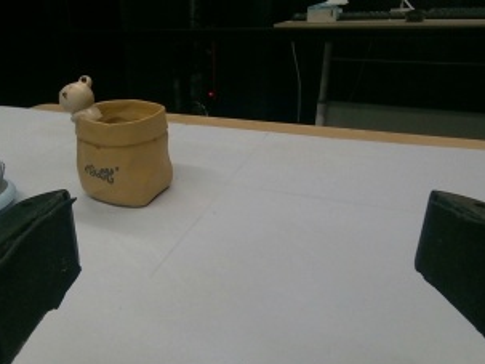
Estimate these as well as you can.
What would you say the width of the small tan pot is, in cm? 7.7 centimetres
Can you tell how far the small tan pot is from the camera, in cm? 28.3 centimetres
